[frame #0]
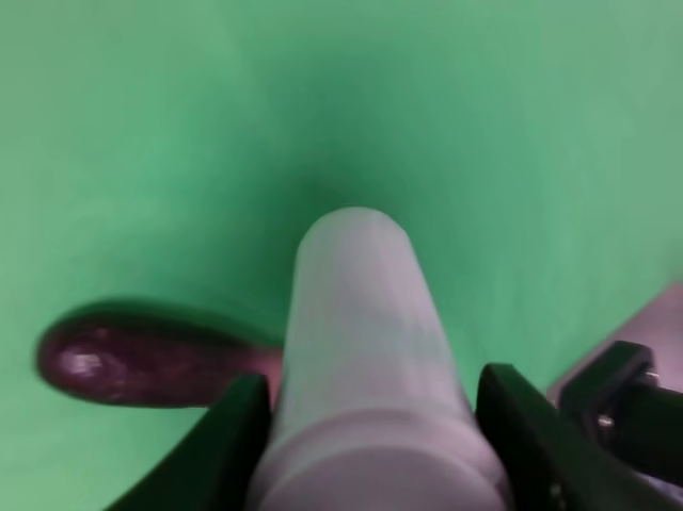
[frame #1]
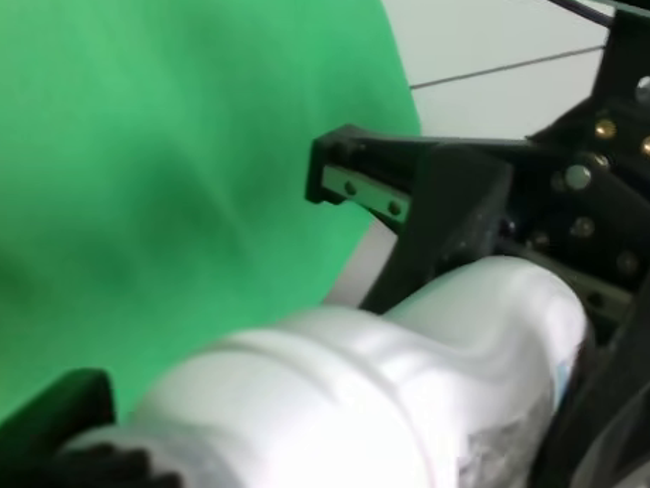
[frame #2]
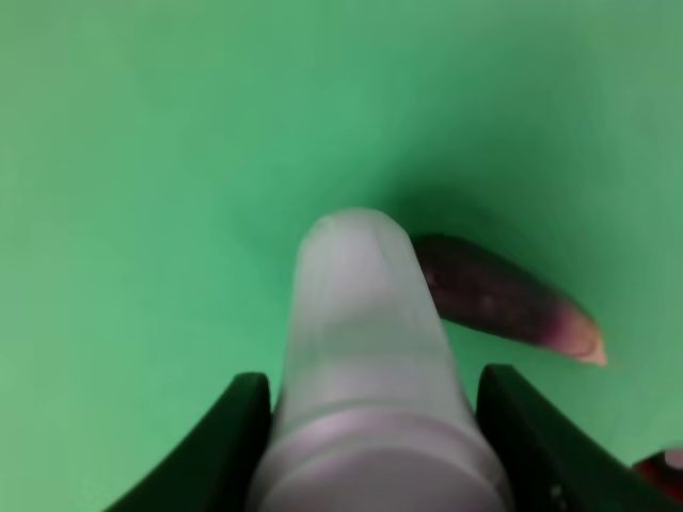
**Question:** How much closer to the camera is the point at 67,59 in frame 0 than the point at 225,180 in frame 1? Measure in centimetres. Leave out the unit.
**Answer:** 20.2

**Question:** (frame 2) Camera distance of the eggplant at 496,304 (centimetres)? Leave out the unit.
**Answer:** 35.4

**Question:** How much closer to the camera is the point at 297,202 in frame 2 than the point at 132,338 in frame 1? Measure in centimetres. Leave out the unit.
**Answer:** 9.5

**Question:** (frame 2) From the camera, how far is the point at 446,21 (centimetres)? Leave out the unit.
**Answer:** 33.9

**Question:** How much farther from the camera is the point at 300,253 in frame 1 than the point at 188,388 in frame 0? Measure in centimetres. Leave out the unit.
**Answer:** 24.6

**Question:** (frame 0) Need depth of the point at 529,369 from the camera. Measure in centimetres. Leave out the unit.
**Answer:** 51.0

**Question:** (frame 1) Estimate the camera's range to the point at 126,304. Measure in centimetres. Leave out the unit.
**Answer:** 43.4

